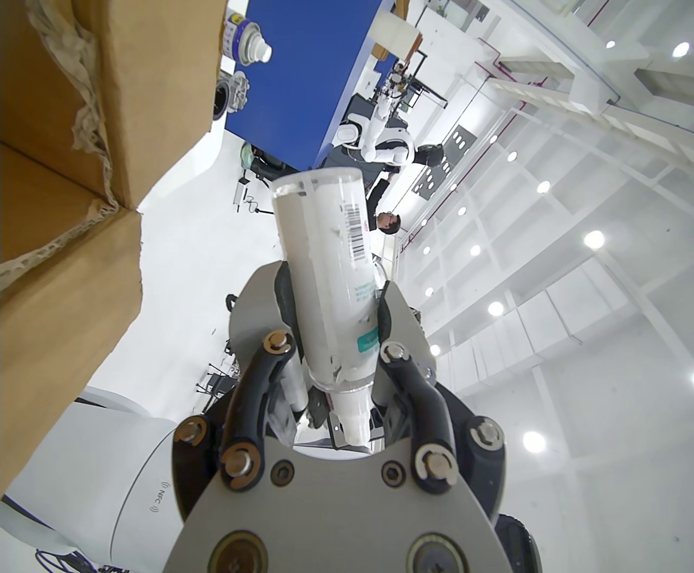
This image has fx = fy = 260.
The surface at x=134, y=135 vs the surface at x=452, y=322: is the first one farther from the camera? No
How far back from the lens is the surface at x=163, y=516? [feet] 1.1 feet
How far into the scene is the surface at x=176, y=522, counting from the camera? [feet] 1.1 feet
